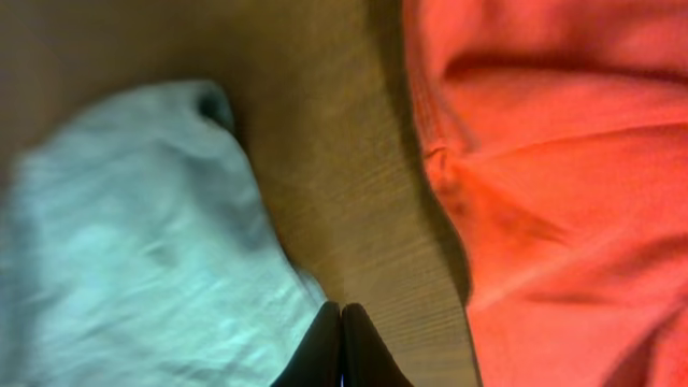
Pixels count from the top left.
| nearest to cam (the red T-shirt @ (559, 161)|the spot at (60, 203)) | The red T-shirt @ (559, 161). |
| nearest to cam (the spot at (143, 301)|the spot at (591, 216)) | The spot at (591, 216). |
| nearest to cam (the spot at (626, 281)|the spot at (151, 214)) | The spot at (626, 281). |
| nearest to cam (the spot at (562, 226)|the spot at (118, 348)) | The spot at (562, 226). |
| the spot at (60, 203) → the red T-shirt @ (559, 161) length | 239 mm. |
